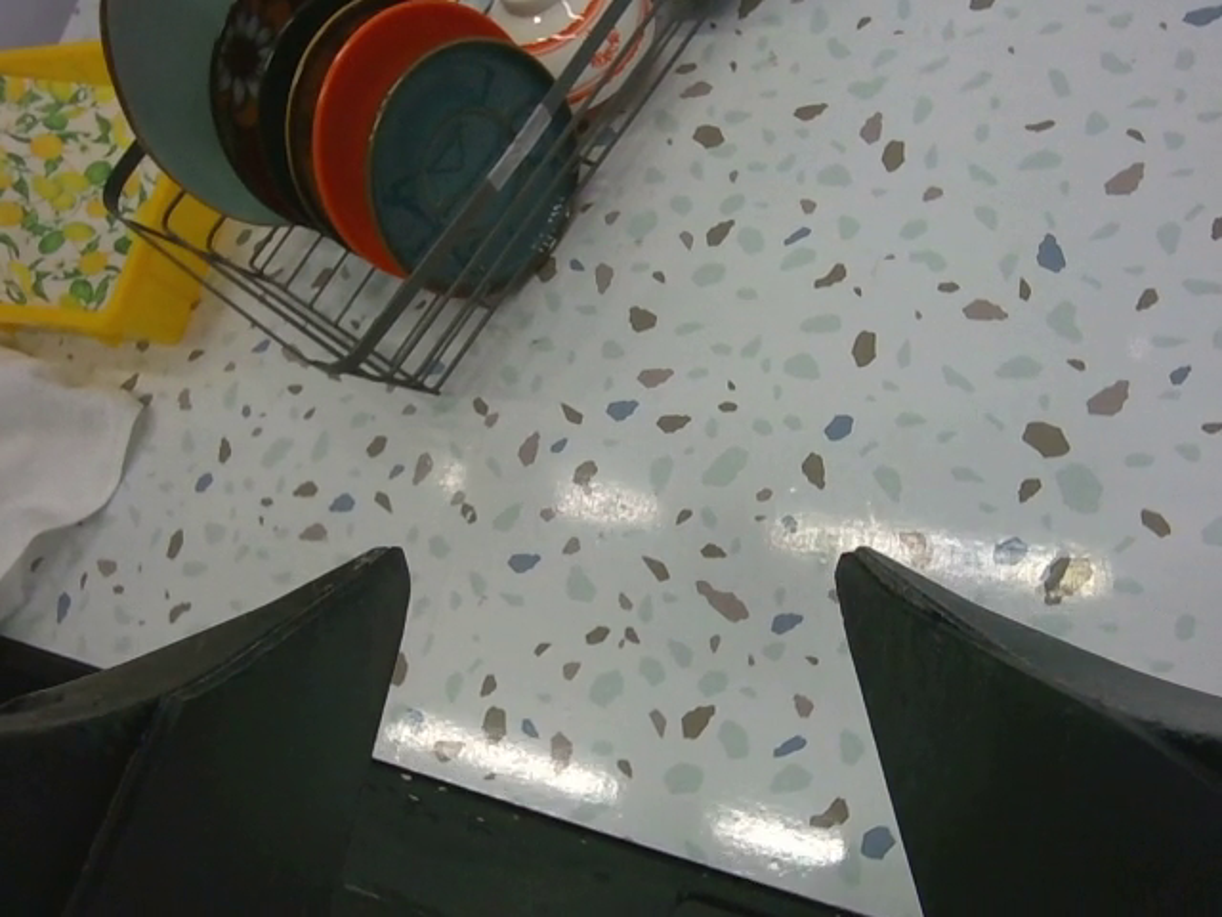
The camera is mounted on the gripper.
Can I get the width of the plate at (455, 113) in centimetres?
12

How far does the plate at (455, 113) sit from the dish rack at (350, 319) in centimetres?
18

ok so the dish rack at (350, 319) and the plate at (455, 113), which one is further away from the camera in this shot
dish rack

